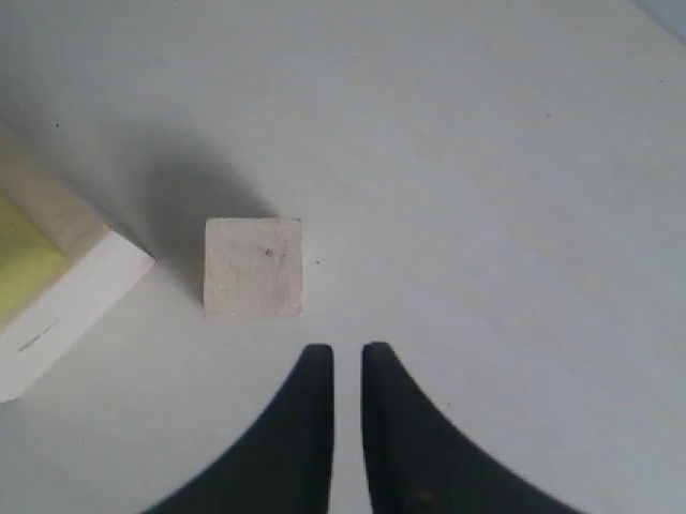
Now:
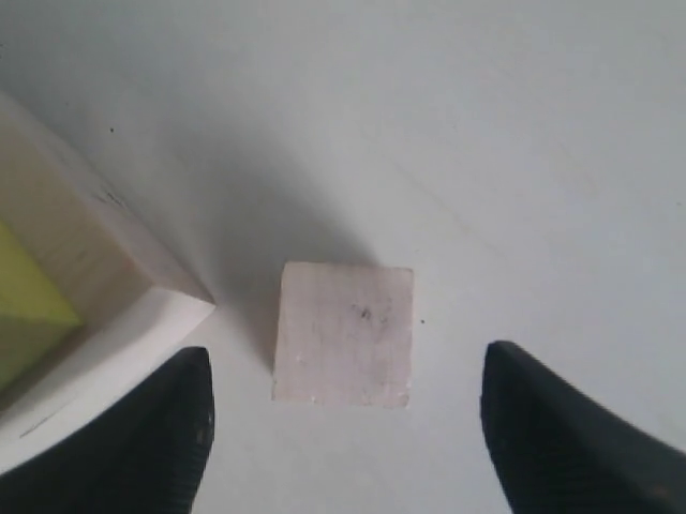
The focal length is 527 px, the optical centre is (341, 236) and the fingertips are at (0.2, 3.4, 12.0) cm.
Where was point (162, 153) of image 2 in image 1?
[100, 143]
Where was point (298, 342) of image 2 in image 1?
[220, 275]
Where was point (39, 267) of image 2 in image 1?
[31, 223]
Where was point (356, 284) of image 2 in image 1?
[260, 232]
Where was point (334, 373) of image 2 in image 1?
[247, 295]
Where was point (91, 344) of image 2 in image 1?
[68, 276]
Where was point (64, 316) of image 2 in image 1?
[55, 253]
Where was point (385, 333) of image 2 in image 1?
[283, 265]
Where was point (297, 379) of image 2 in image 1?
[220, 301]
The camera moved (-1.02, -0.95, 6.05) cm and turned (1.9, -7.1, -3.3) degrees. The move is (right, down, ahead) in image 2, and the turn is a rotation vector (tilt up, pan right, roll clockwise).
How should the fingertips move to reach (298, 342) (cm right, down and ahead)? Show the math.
Same point in image 1: (220, 275)
Lens distortion: small
With the camera's turn undone = (220, 275) rotated by (-1.9, 7.1, 3.3) degrees = (284, 287)
Disparity in y = 287 - 342 = -55 px
Pixels from centre = 287 - 236 = 51 px
Depth = (focal length * move down - pixels from centre * move ahead) / disparity = (527 * (-0.95) - 51 * 6.05) / (-55) = (-500.65 - 308.55) / (-55) = -809.2 / (-55) = 14.7 cm
Right of the camera = (x - centre x) * depth / focal length = (298 - 341) * 14.7 / 527 = -1.2 cm
Down from the camera = (y - centre y) * depth / focal length = (342 - 236) * 14.7 / 527 = 3.0 cm
From the fingertips = (right, down, depth) - fingertips = (-1.2, 3.0, 14.7) - (0.2, 3.4, 12.0) = (-1.4, -0.4, 2.7) cm
Between the fingers? no
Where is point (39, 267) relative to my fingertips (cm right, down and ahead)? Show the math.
Same point in image 1: (31, 223)
Lens distortion: small
With the camera's turn undone = (31, 223) rotated by (-1.9, 7.1, 3.3) degrees = (114, 226)
Disparity in x = 114 - 39 = 75 px
Pixels from centre = 114 - 341 = -227 px
Depth = (focal length * move right - pixels from centre * move ahead) / disparity = (527 * (-1.02) - (-227) * 6.05) / 75 = (-537.54 - (-1373.35)) / 75 = 835.81 / 75 = 11.1 cm
Right of the camera = (x - centre x) * depth / focal length = (39 - 341) * 11.1 / 527 = -6.4 cm
Down from the camera = (y - centre y) * depth / focal length = (267 - 236) * 11.1 / 527 = 0.7 cm
From the fingertips = (right, down, depth) - fingertips = (-6.4, 0.7, 11.1) - (0.2, 3.4, 12.0) = (-6.6, -2.7, -0.9) cm
Between the fingers? no
